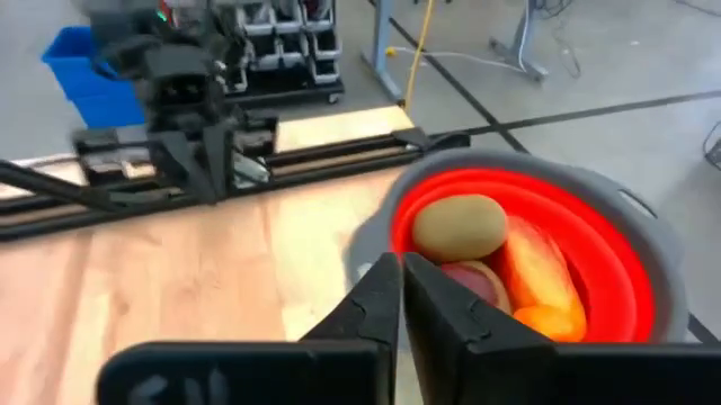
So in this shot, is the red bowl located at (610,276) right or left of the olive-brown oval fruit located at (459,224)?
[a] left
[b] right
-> b
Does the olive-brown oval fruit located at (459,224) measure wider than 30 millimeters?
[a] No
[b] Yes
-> b
